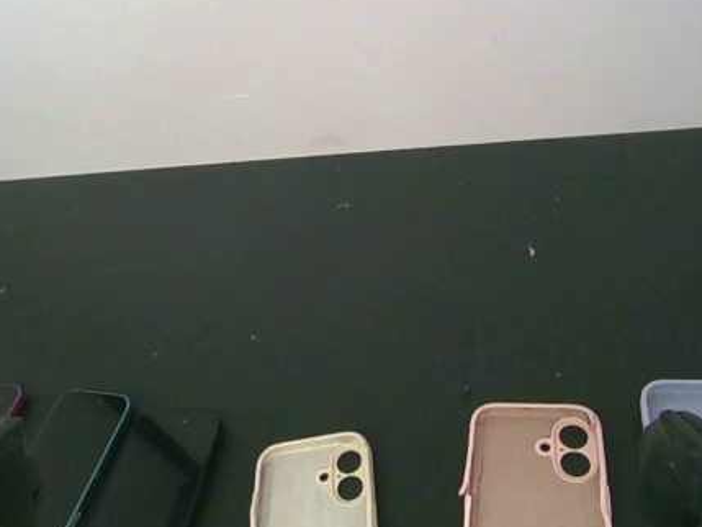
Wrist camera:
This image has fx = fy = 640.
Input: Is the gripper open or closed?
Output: The gripper is open, with its fingers far apart.
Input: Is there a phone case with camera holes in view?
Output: Yes, there is.
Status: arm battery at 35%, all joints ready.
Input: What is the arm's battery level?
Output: The arm's battery is at 35%.
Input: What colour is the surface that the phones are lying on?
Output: The surface is very dark, close to black.
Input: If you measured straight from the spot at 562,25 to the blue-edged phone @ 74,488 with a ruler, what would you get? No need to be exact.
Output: 50 cm
